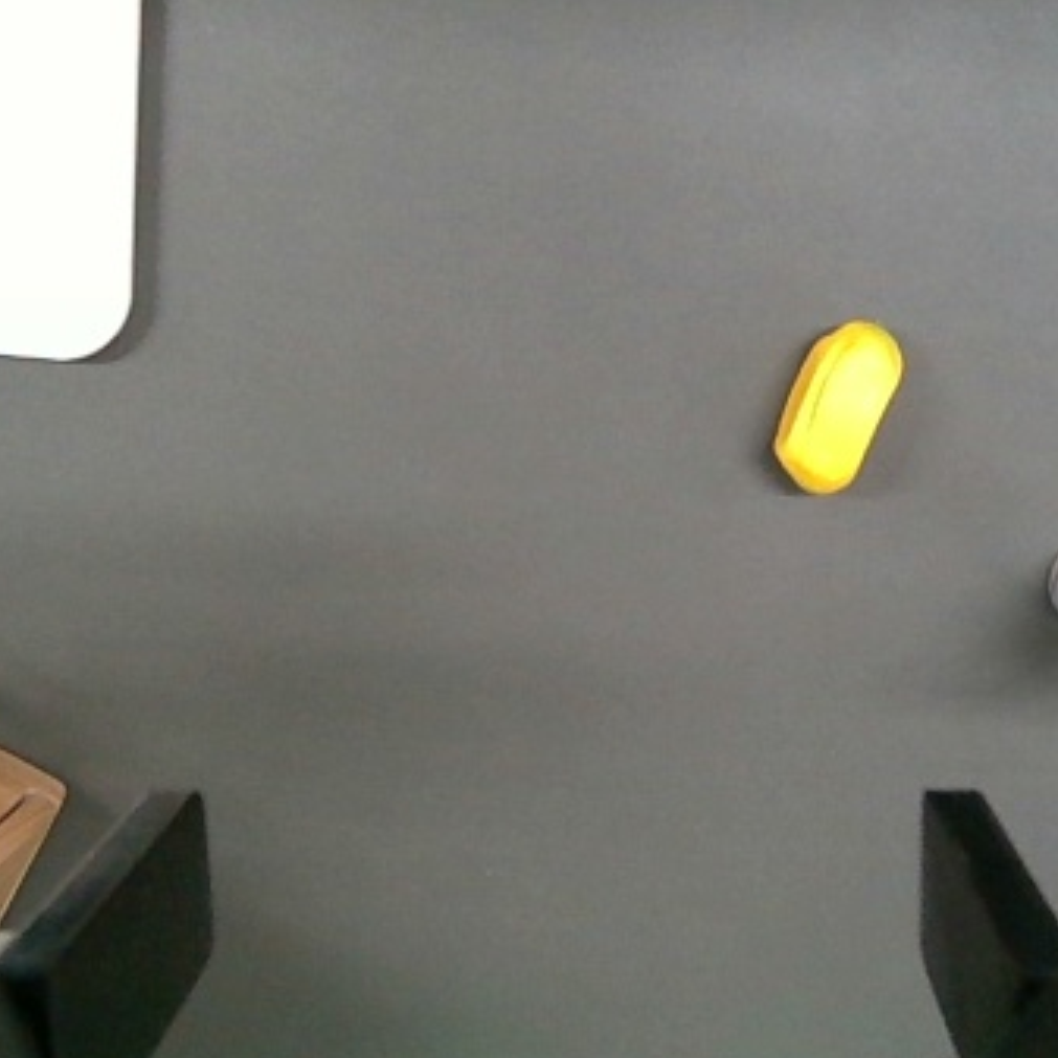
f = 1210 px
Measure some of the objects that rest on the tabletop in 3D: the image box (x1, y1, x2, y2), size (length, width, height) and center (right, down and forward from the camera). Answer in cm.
- yellow object: [772, 320, 904, 493]; [8.0, 4.1, 4.6]; [14.2, -5.9, 56.0] cm

